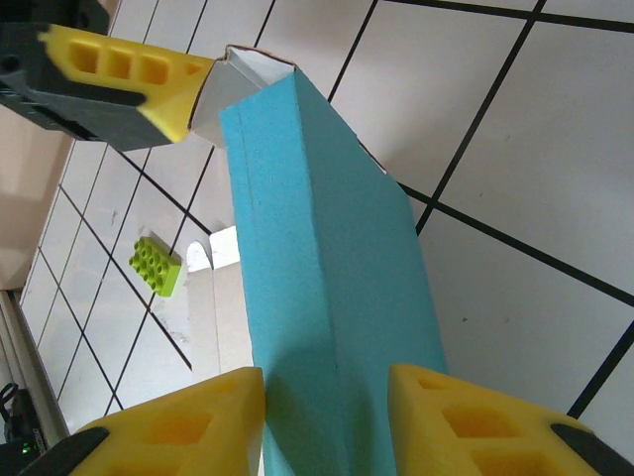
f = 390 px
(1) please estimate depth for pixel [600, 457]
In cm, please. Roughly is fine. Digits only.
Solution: 5
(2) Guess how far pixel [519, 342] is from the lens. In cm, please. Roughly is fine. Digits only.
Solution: 17
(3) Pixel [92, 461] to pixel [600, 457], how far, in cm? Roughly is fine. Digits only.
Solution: 7
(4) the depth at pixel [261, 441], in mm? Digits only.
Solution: 89
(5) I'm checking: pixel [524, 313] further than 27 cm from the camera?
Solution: nope
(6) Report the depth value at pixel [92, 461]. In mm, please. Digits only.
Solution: 56
